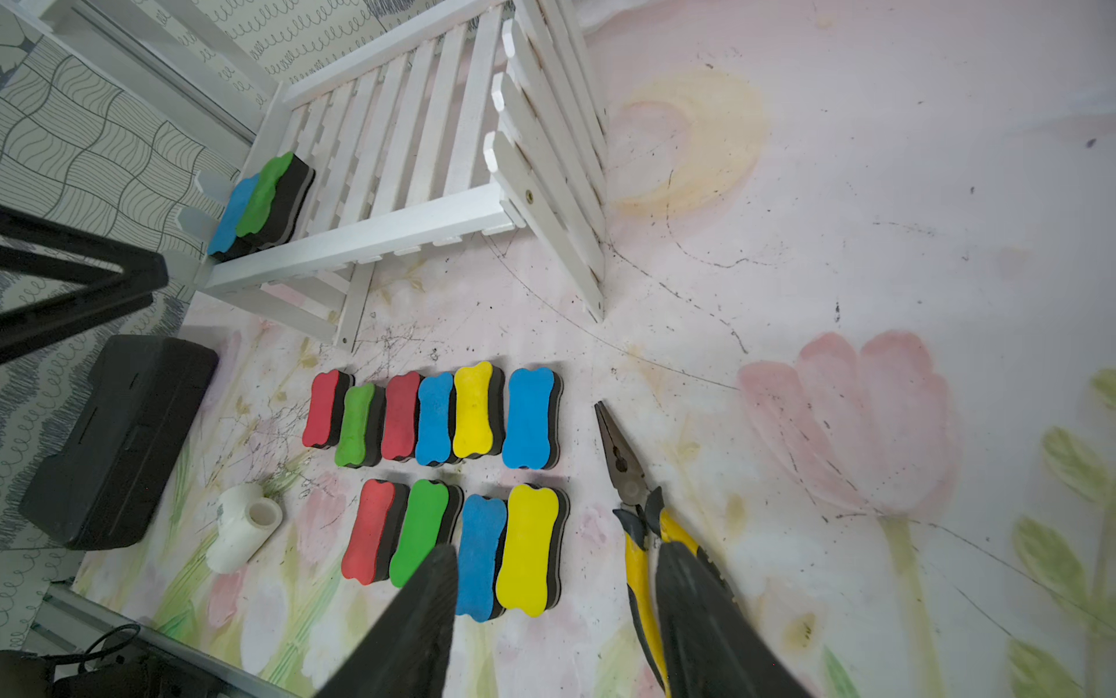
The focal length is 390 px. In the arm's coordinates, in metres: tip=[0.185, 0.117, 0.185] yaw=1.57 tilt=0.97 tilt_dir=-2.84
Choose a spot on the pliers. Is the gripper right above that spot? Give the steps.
Pliers: pixel (645, 515)
Spot straight below the gripper: (667, 550)
Gap right in the picture: about -0.009 m
Gap up in the picture: about 0.018 m
Picture right, in the arm's axes = (cos(yaw), sin(yaw)) = (cos(1.57), sin(1.57)) = (0.001, 1.000)
Picture up, in the arm's axes = (-sin(yaw), cos(yaw)) = (-1.000, 0.001)
Move = gap right * picture right + gap up * picture up = -0.009 * (0.001, 1.000) + 0.018 * (-1.000, 0.001) = (-0.018, -0.009) m
New position = tip + move = (0.185, 0.117) + (-0.018, -0.009) = (0.167, 0.108) m
Length of the move = sqrt((-0.018)^2 + (-0.009)^2) = 0.02012 m
Lined up (within 0.02 m)? 0.02012 >= 0.02, so no
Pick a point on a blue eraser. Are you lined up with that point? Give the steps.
Blue eraser: pixel (486, 512)
Spot straight below the gripper: (667, 550)
Gap right in the picture: about -0.122 m
Gap up in the picture: about 0.021 m
Picture right, in the arm's axes = (cos(yaw), sin(yaw)) = (cos(1.57), sin(1.57)) = (0.001, 1.000)
Picture up, in the arm's axes = (-sin(yaw), cos(yaw)) = (-1.000, 0.001)
Move = gap right * picture right + gap up * picture up = -0.122 * (0.001, 1.000) + 0.021 * (-1.000, 0.001) = (-0.021, -0.122) m
New position = tip + move = (0.185, 0.117) + (-0.021, -0.122) = (0.164, -0.005) m
Length of the move = sqrt((-0.021)^2 + (-0.122)^2) = 0.124 m
Lined up (within 0.02 m)? 0.124 >= 0.02, so no
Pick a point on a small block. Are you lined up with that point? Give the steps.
Small block: pixel (331, 384)
Spot straight below the gripper: (667, 550)
Gap right in the picture: about -0.312 m
Gap up in the picture: about 0.136 m
Picture right, in the arm's axes = (cos(yaw), sin(yaw)) = (cos(1.57), sin(1.57)) = (0.001, 1.000)
Picture up, in the arm's axes = (-sin(yaw), cos(yaw)) = (-1.000, 0.001)
Move = gap right * picture right + gap up * picture up = -0.312 * (0.001, 1.000) + 0.136 * (-1.000, 0.001) = (-0.136, -0.312) m
New position = tip + move = (0.185, 0.117) + (-0.136, -0.312) = (0.049, -0.195) m
Length of the move = sqrt((-0.136)^2 + (-0.312)^2) = 0.340 m
Lined up (within 0.02 m)? 0.340 >= 0.02, so no
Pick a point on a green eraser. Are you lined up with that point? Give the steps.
Green eraser: pixel (257, 209)
Spot straight below the gripper: (667, 550)
Gap right in the picture: about -0.249 m
Gap up in the picture: about 0.210 m
Picture right, in the arm's axes = (cos(yaw), sin(yaw)) = (cos(1.57), sin(1.57)) = (0.001, 1.000)
Picture up, in the arm's axes = (-sin(yaw), cos(yaw)) = (-1.000, 0.001)
Move = gap right * picture right + gap up * picture up = -0.249 * (0.001, 1.000) + 0.210 * (-1.000, 0.001) = (-0.210, -0.249) m
New position = tip + move = (0.185, 0.117) + (-0.210, -0.249) = (-0.025, -0.132) m
Length of the move = sqrt((-0.210)^2 + (-0.249)^2) = 0.326 m
Lined up (within 0.02 m)? 0.326 >= 0.02, so no
